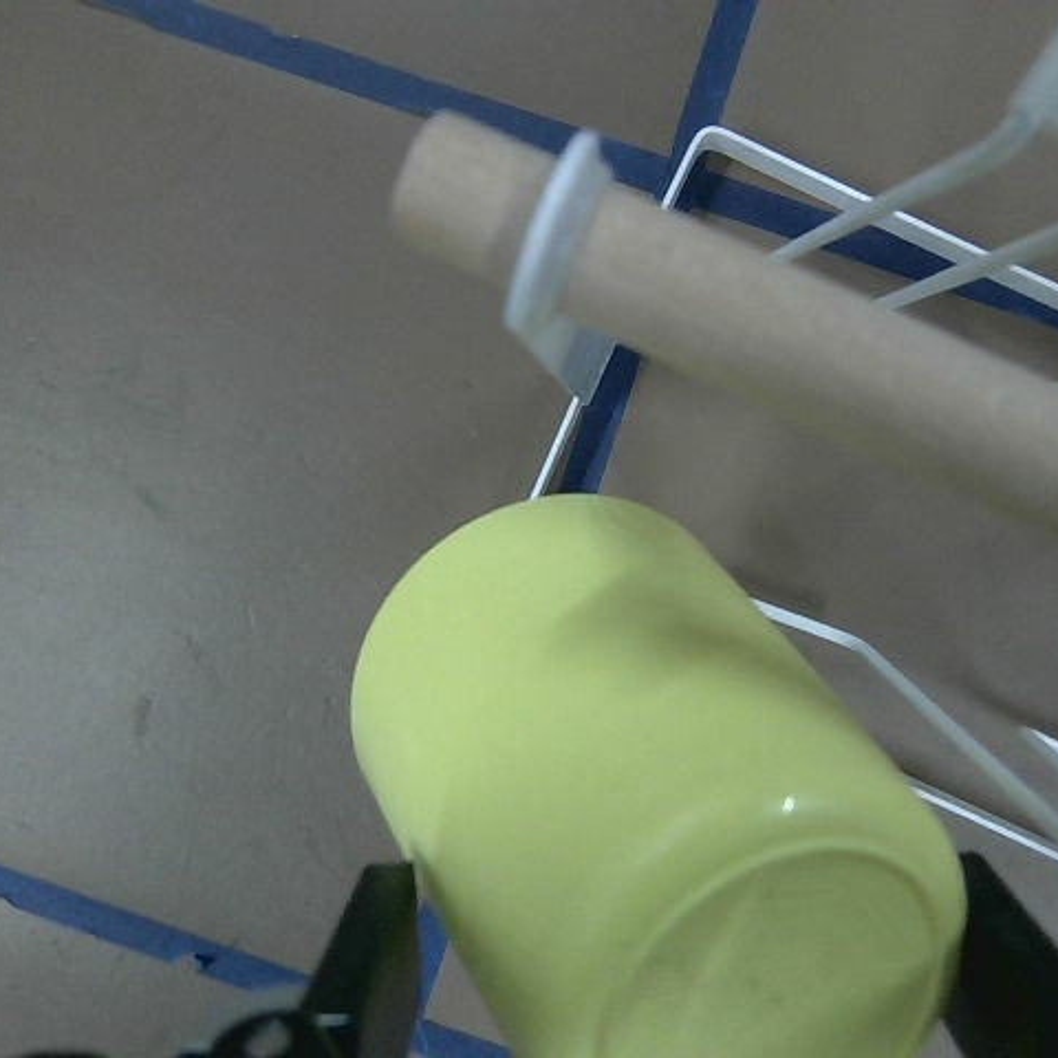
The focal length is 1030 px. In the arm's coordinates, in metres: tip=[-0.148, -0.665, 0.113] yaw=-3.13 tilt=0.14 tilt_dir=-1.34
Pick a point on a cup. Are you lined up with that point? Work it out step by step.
Cup: at (631, 772)
Spot straight below the gripper: (666, 898)
Error right in the image ≈ -0.005 m
Error up in the image ≈ 0.029 m
Image right, in the arm's axes = (cos(yaw), sin(yaw)) = (cos(-3.13), sin(-3.13)) = (-1.000, -0.012)
Image up, in the arm's axes = (-sin(yaw), cos(yaw)) = (0.012, -1.000)
Move = error right * image right + error up * image up = -0.005 * (-1.000, -0.012) + 0.029 * (0.012, -1.000) = (0.005, -0.029) m
Target = tip + move = (-0.148, -0.665) + (0.005, -0.029) = (-0.143, -0.694) m
Distance to move = sqrt(0.005^2 + (-0.029)^2) = 0.029 m
Lined up (within 0.02 m)? 0.029 >= 0.02, so no
